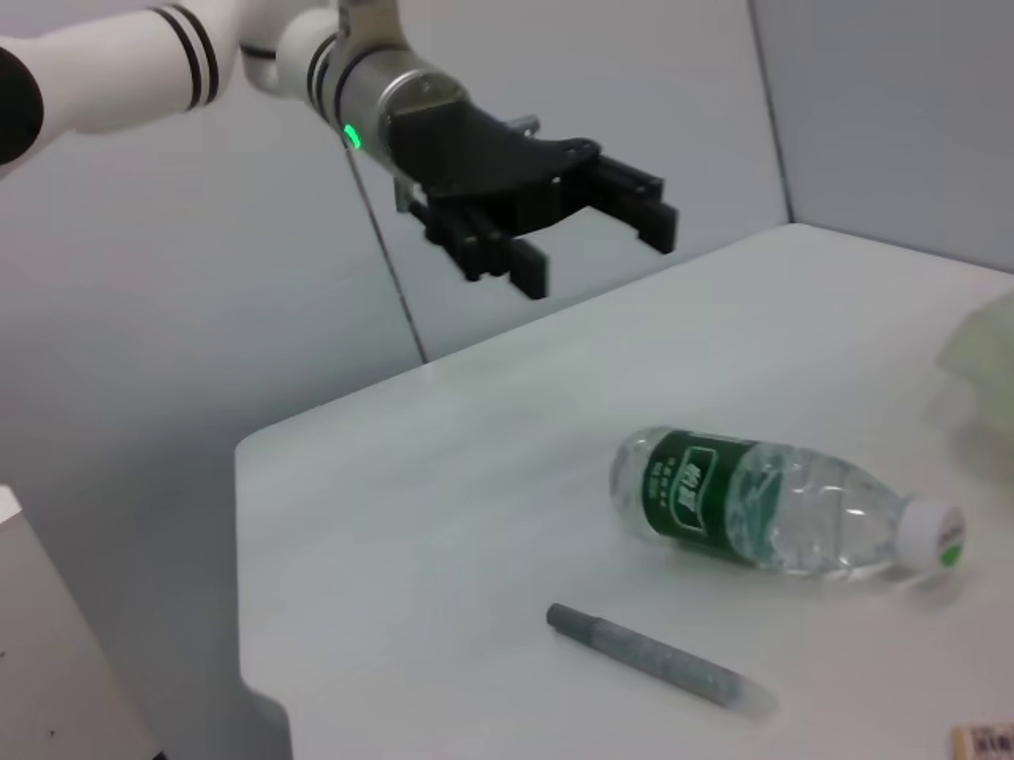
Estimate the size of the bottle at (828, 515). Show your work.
Actual size: about 17.9 cm
Opposite edges: (611, 480), (962, 538)
Size in pixels = sqrt((962 - 611)^2 + (538 - 480)^2) = 356 px
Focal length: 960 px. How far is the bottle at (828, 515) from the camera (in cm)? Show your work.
Distance = focal length * actual size / size in pixels = 960 * 17.9 / 356 = 48.3 cm
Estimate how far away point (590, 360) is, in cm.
81.5
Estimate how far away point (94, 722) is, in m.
1.656
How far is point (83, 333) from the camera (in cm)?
84.4
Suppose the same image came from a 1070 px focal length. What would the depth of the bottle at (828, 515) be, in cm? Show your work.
Distance = focal length * actual size / size in pixels = 1070 * 17.9 / 356 = 53.8 cm
